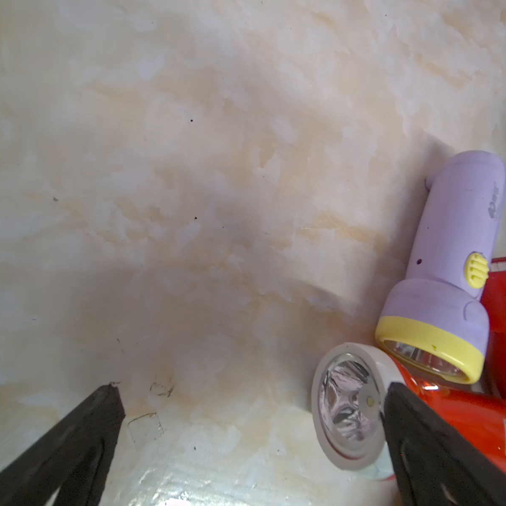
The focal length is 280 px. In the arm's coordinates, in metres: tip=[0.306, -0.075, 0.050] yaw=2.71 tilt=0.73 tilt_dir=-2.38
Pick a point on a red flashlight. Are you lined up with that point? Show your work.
Red flashlight: at (350, 403)
Where the gripper would land if lowered straight down: (221, 377)
Error right in the image ~ 0.049 m
Error up in the image ~ -0.007 m
Image right, in the arm's axes = (cos(yaw), sin(yaw)) = (cos(2.71), sin(2.71)) = (-0.908, 0.418)
Image up, in the arm's axes = (-sin(yaw), cos(yaw)) = (-0.418, -0.908)
Move = error right * image right + error up * image up = 0.049 * (-0.908, 0.418) + (-0.007) * (-0.418, -0.908) = (-0.042, 0.027) m
Target = tip + move = (0.306, -0.075) + (-0.042, 0.027) = (0.264, -0.048) m
Length of the move = sqrt((-0.042)**2 + 0.027**2) = 0.050 m
Lined up (within 0.02 m)? 0.050 >= 0.02, so no
